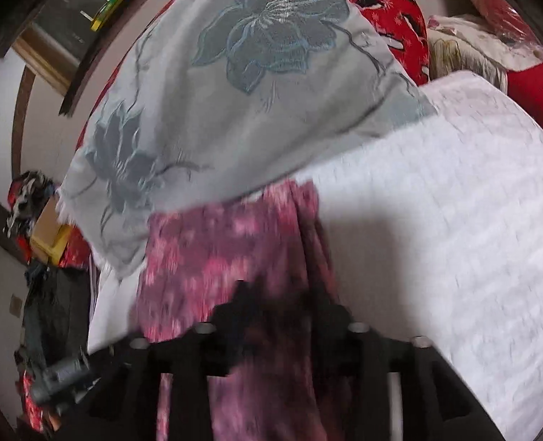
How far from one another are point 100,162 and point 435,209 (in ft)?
1.368

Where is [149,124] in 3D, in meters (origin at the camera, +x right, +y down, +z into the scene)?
(-0.144, -0.115, 0.213)

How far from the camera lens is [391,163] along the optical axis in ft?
0.558

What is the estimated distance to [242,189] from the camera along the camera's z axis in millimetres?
254

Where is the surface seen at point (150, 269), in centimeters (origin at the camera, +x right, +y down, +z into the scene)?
(-14.2, 5.5, 22.5)

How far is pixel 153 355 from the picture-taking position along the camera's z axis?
0.065 m

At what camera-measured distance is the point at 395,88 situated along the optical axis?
0.167 m

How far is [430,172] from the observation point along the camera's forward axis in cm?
14.2

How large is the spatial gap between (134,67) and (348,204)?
11.95 inches

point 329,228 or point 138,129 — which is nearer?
point 329,228

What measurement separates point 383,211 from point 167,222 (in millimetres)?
231

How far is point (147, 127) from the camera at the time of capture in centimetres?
21.6

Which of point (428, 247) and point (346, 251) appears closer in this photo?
point (428, 247)

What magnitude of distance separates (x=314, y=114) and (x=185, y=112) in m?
0.134

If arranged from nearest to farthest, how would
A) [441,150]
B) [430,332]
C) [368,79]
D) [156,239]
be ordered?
[430,332] < [441,150] < [368,79] < [156,239]

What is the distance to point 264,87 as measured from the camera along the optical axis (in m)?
0.182

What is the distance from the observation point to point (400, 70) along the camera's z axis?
16.5 centimetres

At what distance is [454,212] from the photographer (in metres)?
0.115

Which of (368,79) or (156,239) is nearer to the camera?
(368,79)

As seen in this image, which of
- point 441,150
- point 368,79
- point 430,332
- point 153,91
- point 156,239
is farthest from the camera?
point 156,239

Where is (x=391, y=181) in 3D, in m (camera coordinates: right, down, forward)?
(0.099, -0.033, 0.162)

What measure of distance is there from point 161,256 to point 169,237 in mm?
23
